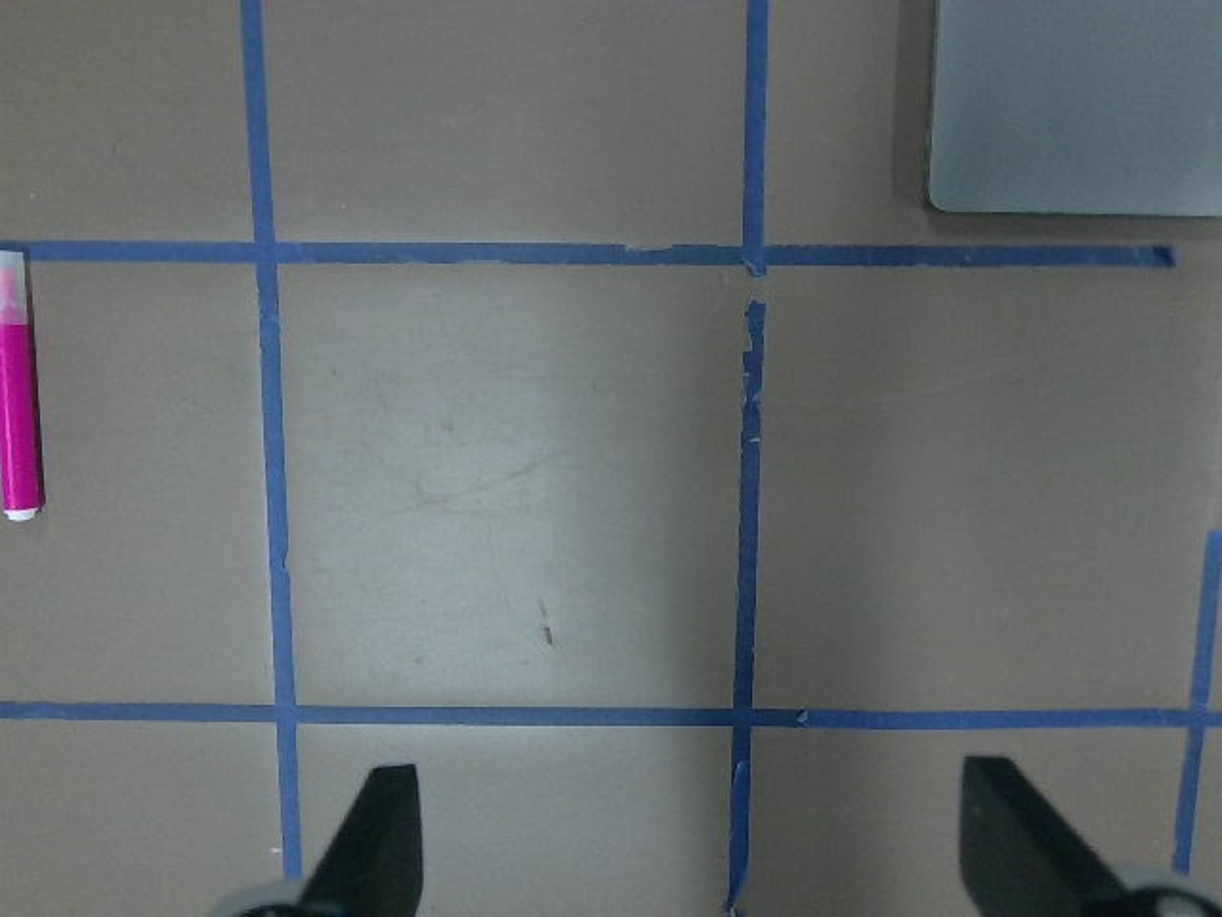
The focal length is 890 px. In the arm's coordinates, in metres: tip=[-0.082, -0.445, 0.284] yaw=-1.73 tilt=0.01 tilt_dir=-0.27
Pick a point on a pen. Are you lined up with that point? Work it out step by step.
Pen: pixel (20, 400)
Spot straight below the gripper: (644, 514)
Gap right in the picture ~ -0.308 m
Gap up in the picture ~ 0.067 m
Picture right, in the arm's axes = (cos(yaw), sin(yaw)) = (cos(-1.73), sin(-1.73)) = (-0.159, -0.987)
Picture up, in the arm's axes = (-sin(yaw), cos(yaw)) = (0.987, -0.159)
Move = gap right * picture right + gap up * picture up = -0.308 * (-0.159, -0.987) + 0.067 * (0.987, -0.159) = (0.115, 0.293) m
Target = tip + move = (-0.082, -0.445) + (0.115, 0.293) = (0.033, -0.152) m
Distance to move = sqrt(0.115**2 + 0.293**2) = 0.315 m
Lined up (within 0.02 m)? 0.315 >= 0.02, so no
